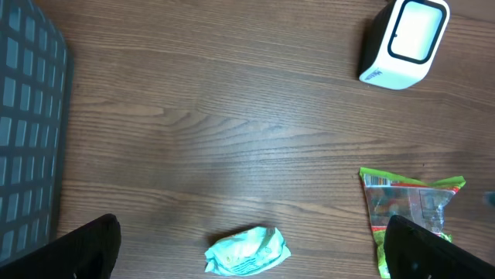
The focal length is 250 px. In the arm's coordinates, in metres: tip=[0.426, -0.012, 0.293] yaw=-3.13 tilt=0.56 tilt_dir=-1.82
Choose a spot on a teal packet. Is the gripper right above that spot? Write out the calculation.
Teal packet: pixel (246, 253)
Spot straight below the gripper: (217, 177)
Error right in the image: about 0.041 m
Error up in the image: about -0.100 m
Image right, in the arm's axes = (cos(yaw), sin(yaw)) = (cos(-3.13), sin(-3.13)) = (-1.000, -0.012)
Image up, in the arm's axes = (-sin(yaw), cos(yaw)) = (0.012, -1.000)
Move = error right * image right + error up * image up = 0.041 * (-1.000, -0.012) + (-0.100) * (0.012, -1.000) = (-0.042, 0.100) m
Target = tip + move = (0.426, -0.012) + (-0.042, 0.100) = (0.384, 0.088) m
Length of the move = sqrt((-0.042)^2 + 0.100^2) = 0.108 m
Lined up (within 0.02 m)? 0.108 >= 0.02, so no
